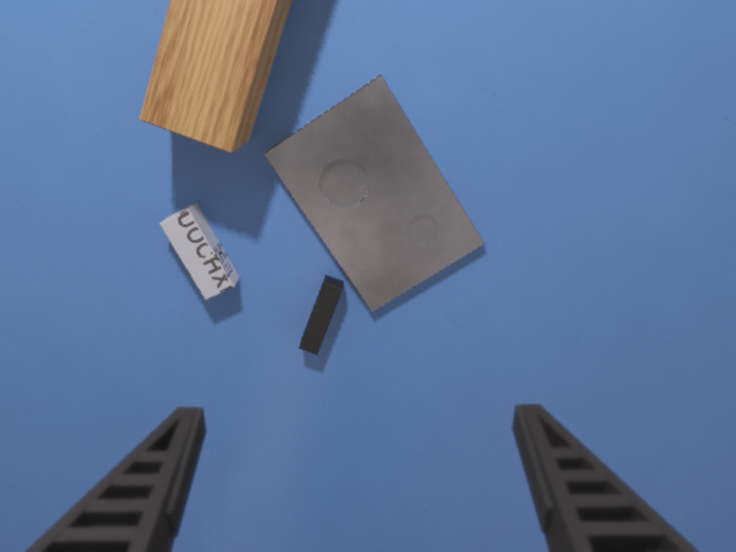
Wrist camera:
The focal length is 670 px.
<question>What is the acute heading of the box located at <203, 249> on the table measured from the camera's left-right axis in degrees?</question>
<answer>64</answer>
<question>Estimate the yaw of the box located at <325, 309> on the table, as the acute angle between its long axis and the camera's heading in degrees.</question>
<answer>22</answer>
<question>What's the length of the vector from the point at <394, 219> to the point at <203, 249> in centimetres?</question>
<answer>13</answer>
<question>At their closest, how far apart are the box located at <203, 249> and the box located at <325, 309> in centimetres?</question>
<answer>5</answer>
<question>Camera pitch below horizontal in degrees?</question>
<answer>72</answer>
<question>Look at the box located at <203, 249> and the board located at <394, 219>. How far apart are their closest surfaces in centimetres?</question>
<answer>6</answer>
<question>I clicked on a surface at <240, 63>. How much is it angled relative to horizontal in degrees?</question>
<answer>0</answer>
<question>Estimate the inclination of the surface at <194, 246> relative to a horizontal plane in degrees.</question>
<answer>0</answer>
